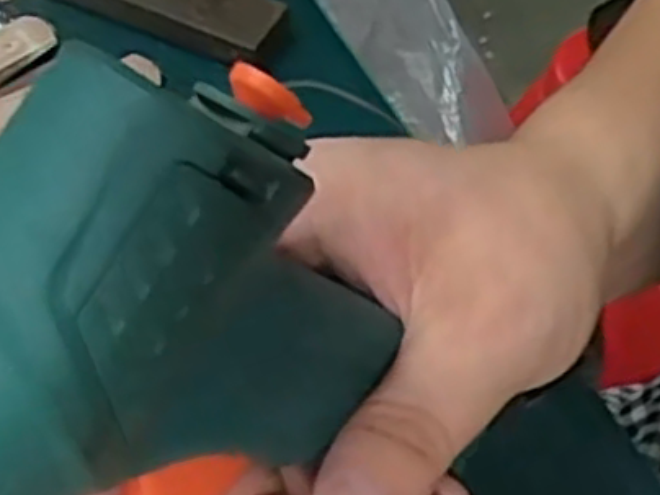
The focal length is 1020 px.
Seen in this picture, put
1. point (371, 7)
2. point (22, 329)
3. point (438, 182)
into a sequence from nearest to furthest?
point (22, 329)
point (438, 182)
point (371, 7)

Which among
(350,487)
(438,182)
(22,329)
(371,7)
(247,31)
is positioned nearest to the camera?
(22,329)

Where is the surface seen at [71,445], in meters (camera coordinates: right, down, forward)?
(-0.036, 0.028, 0.142)

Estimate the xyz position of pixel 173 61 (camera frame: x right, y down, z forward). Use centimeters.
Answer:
(-6.3, -7.5, 40.8)

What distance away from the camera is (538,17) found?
155.8 cm

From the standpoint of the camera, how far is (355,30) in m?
0.732

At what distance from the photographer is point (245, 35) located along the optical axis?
0.401m

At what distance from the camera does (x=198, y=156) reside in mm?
137

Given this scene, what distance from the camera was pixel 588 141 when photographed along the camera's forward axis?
0.849 feet

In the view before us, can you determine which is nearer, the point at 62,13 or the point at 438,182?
the point at 438,182

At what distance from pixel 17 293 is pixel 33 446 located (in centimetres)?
2.2

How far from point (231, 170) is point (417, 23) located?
672 mm

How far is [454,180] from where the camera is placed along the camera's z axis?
214 millimetres

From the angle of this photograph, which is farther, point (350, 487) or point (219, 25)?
point (219, 25)

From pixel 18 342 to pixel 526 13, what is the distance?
1.503m

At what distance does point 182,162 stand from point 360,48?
0.630 m

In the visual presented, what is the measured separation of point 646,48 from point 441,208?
6.15 inches

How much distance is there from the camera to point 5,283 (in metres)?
0.133

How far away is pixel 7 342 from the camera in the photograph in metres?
0.134

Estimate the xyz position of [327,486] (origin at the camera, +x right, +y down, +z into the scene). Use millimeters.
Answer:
(-1, 44, 191)

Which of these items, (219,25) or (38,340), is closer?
(38,340)

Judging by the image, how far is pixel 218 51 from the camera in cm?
40.4
